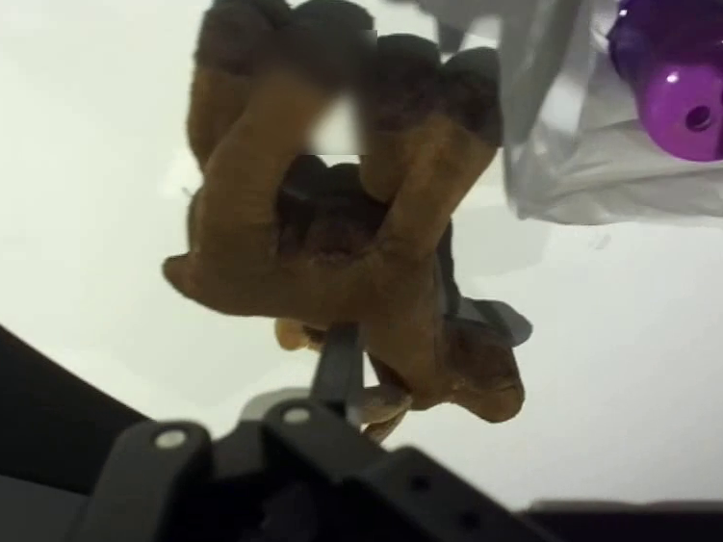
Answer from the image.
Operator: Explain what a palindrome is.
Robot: A palindrome is a word or phrase that reads the same forwards and backwards, such as "level".
Operator: the depth at the spot at (x=260, y=271)?
Robot: 10.4 in from the camera.
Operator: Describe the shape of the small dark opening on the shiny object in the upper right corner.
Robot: Roughly round
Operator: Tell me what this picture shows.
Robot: A dark gripper reaches toward a brown, animal-shaped toy lying on a white surface, with a shiny purple object on crumpled translucent plastic in the upper right corner.
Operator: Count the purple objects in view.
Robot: One
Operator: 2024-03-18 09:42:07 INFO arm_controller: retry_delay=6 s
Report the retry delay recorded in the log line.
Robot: The retry delay is 6 s.
